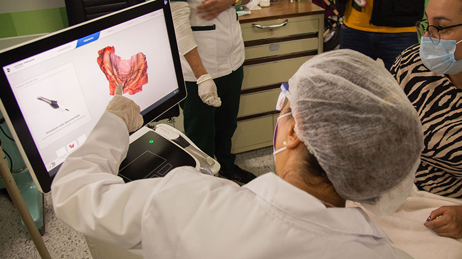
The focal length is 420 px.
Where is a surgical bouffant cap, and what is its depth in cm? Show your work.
Position in the image: (355, 123)
Endpoints: (315, 56), (393, 186)
Apparent size = √((393 − 315)² + (186 − 56)²) = 152 px
Real size ≈ 23.7 cm
Depth = focal length × real size / apparent size = 420 × 23.7 / 152 = 65.5 cm
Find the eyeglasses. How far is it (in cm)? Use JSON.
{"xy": [435, 30], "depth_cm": 103.8}
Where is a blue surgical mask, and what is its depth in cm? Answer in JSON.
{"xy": [443, 55], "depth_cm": 102.9}
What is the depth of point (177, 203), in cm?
64.6
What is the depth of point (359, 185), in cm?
67.0
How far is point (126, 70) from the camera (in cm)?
97.7
